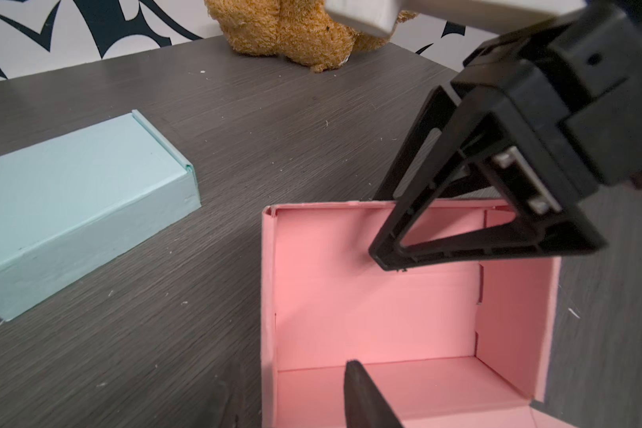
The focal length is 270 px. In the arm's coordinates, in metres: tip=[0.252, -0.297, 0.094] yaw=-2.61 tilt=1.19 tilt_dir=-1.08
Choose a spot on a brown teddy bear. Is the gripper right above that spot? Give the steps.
Brown teddy bear: pixel (291, 28)
Going straight down, the gripper lands at: (281, 409)
Offset right in the picture ≈ 0.007 m
Offset up in the picture ≈ 0.432 m
Picture right, in the arm's axes = (cos(yaw), sin(yaw)) = (cos(-2.61), sin(-2.61)) = (-0.862, -0.507)
Picture up, in the arm's axes = (-sin(yaw), cos(yaw)) = (0.507, -0.862)
Move = offset right * picture right + offset up * picture up = 0.007 * (-0.862, -0.507) + 0.432 * (0.507, -0.862) = (0.213, -0.376) m
New position = tip + move = (0.252, -0.297) + (0.213, -0.376) = (0.465, -0.673) m
Length of the move = sqrt(0.213^2 + (-0.376)^2) = 0.432 m
Lined up (within 0.02 m)? 0.432 >= 0.02, so no
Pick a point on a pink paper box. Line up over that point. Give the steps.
Pink paper box: pixel (446, 330)
Going straight down, the gripper lands at: (281, 409)
Offset right in the picture ≈ 0.105 m
Offset up in the picture ≈ 0.040 m
Picture right, in the arm's axes = (cos(yaw), sin(yaw)) = (cos(-2.61), sin(-2.61)) = (-0.862, -0.507)
Picture up, in the arm's axes = (-sin(yaw), cos(yaw)) = (0.507, -0.862)
Move = offset right * picture right + offset up * picture up = 0.105 * (-0.862, -0.507) + 0.040 * (0.507, -0.862) = (-0.070, -0.088) m
New position = tip + move = (0.252, -0.297) + (-0.070, -0.088) = (0.182, -0.385) m
Length of the move = sqrt((-0.070)^2 + (-0.088)^2) = 0.112 m
Lined up to begin with (within 0.02 m)? 0.112 >= 0.02, so no
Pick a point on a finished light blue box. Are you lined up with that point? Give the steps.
Finished light blue box: pixel (27, 218)
Going straight down, the gripper lands at: (281, 409)
Offset right in the picture ≈ -0.169 m
Offset up in the picture ≈ 0.098 m
Picture right, in the arm's axes = (cos(yaw), sin(yaw)) = (cos(-2.61), sin(-2.61)) = (-0.862, -0.507)
Picture up, in the arm's axes = (-sin(yaw), cos(yaw)) = (0.507, -0.862)
Move = offset right * picture right + offset up * picture up = -0.169 * (-0.862, -0.507) + 0.098 * (0.507, -0.862) = (0.195, 0.001) m
New position = tip + move = (0.252, -0.297) + (0.195, 0.001) = (0.447, -0.296) m
Length of the move = sqrt(0.195^2 + 0.001^2) = 0.195 m
Lined up (within 0.02 m)? 0.195 >= 0.02, so no
